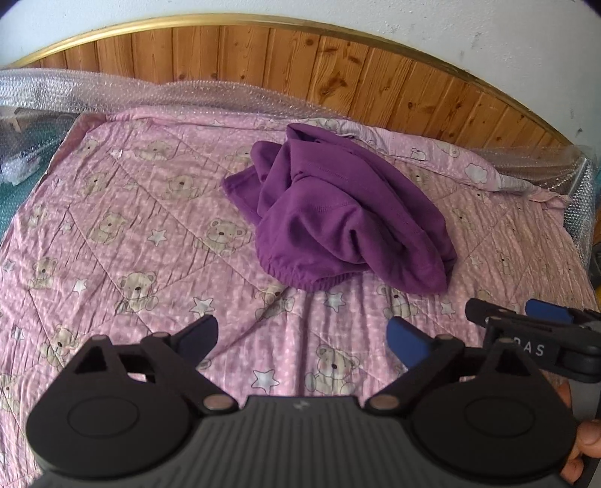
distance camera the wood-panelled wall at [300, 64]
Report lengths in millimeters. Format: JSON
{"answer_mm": 429}
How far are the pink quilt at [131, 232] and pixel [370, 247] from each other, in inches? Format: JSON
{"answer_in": 12.1}
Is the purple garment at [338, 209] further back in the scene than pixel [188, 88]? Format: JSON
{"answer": false}
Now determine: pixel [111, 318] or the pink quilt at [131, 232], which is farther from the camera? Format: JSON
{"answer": "pink quilt at [131, 232]"}
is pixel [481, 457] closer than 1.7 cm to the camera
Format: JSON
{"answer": false}
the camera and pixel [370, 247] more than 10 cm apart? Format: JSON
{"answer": true}
